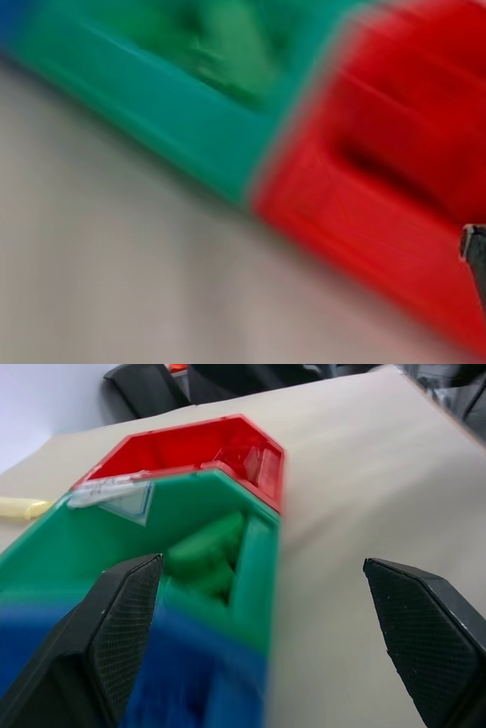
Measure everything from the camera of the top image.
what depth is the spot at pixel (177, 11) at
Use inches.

12.9

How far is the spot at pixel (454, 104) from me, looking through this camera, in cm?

24.9

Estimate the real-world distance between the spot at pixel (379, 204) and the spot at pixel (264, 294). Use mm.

47

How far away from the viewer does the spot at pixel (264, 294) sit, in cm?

23.6

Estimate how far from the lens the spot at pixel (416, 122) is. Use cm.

23.5

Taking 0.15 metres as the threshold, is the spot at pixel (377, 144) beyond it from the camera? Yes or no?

Yes.

